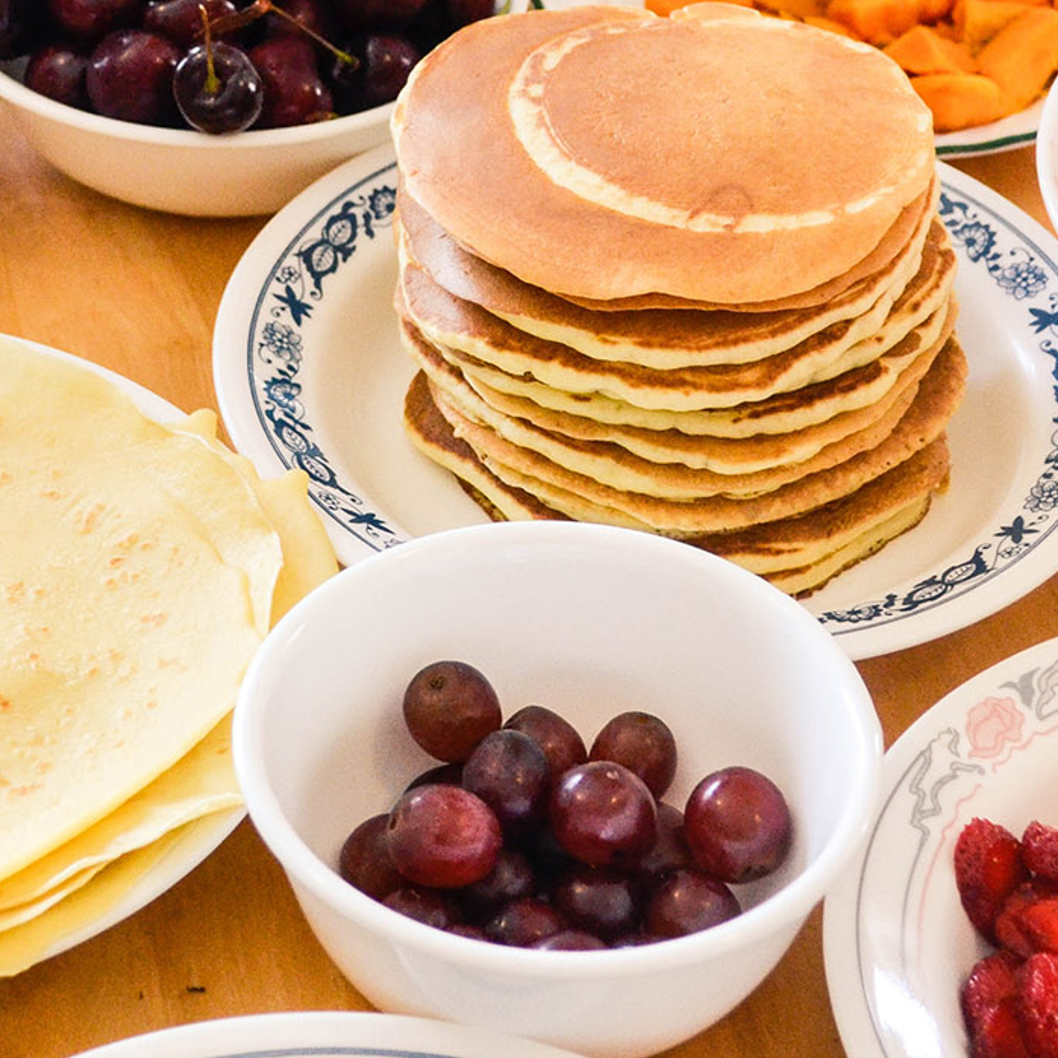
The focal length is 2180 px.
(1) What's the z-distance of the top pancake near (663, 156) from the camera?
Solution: Estimated at 572 millimetres.
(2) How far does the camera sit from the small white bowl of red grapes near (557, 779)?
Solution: The small white bowl of red grapes near (557, 779) sits about 488 millimetres away.
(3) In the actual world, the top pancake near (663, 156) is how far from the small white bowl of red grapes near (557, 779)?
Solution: They're about 180 millimetres apart.
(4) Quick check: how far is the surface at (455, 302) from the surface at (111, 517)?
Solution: Just about 108 millimetres.
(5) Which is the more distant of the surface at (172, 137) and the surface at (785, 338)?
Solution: The surface at (172, 137) is the farther one.
